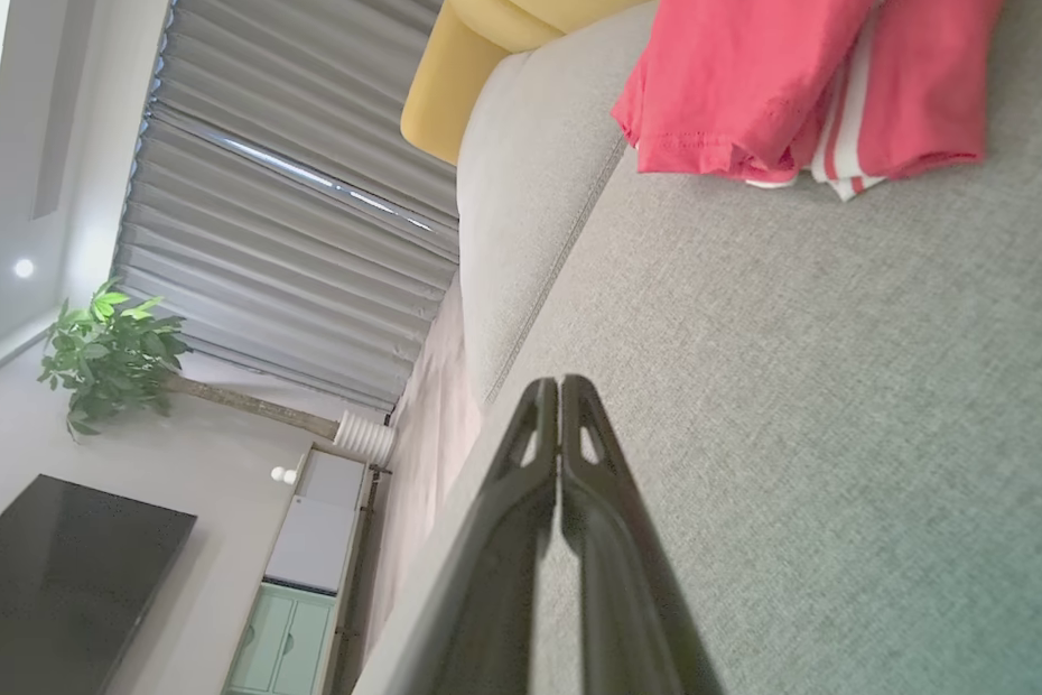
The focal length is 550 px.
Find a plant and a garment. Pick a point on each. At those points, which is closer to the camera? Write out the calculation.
Plant: pixel (110, 355), depth ≈ 285.2 cm
Garment: pixel (809, 36), depth ≈ 15.8 cm
Comparison: 15.8 < 285.2
Closer: garment
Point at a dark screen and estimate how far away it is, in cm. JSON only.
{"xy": [14, 576], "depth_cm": 206.1}
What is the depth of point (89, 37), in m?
2.822
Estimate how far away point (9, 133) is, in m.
2.573
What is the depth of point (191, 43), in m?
3.066
